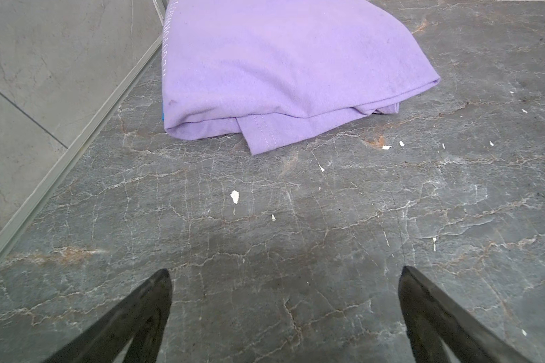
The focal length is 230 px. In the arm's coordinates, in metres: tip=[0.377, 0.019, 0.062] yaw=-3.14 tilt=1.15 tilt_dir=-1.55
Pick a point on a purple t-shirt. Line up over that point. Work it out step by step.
Purple t-shirt: at (284, 59)
Going straight down, the gripper lands at: (290, 305)
Error right in the picture ≈ 0.000 m
Error up in the picture ≈ 0.166 m
Picture right, in the arm's axes = (cos(yaw), sin(yaw)) = (cos(-3.14), sin(-3.14)) = (-1.000, -0.002)
Picture up, in the arm's axes = (-sin(yaw), cos(yaw)) = (0.002, -1.000)
Move = error right × picture right + error up × picture up = 0.000 × (-1.000, -0.002) + 0.166 × (0.002, -1.000) = (0.000, -0.166) m
New position = tip + move = (0.377, 0.019) + (0.000, -0.166) = (0.377, -0.147) m
Length of the move = √(0.000² + (-0.166)²) = 0.166 m
Already lined up (within 0.02 m)? 0.166 ≥ 0.02, so no
